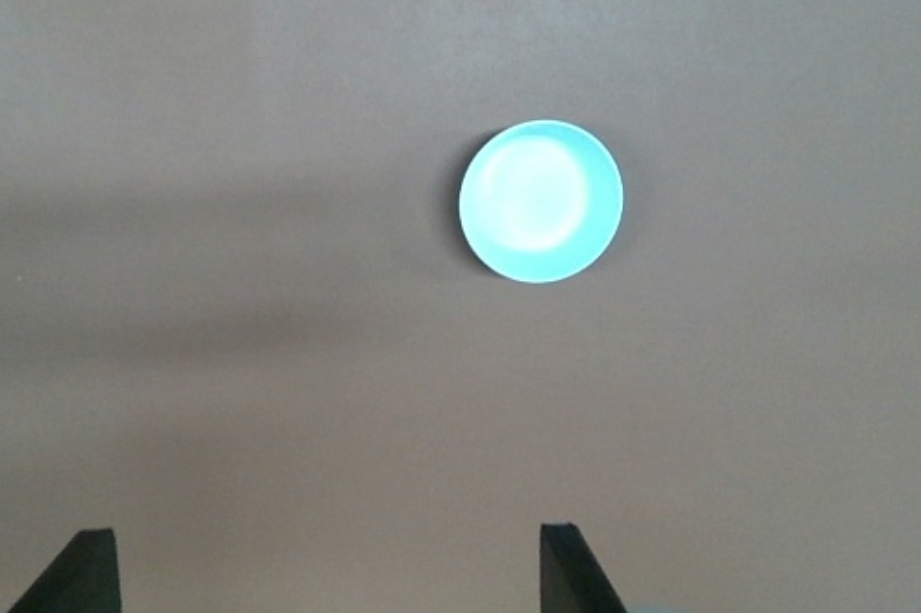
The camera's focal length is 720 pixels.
**Question:** How far do I need to slide sideways to line up with the blue bowl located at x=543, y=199? Answer in cm.
**Answer:** right 14.7

**Question:** How far in the gripper's pointing direction does the blue bowl lie beyond the fingertips? Answer in cm.
**Answer:** 41.4

**Question:** I'd like to know the vertical offset, gripper frame, from my fingers' line to the blue bowl. Answer in cm.
**Answer:** up 7.4

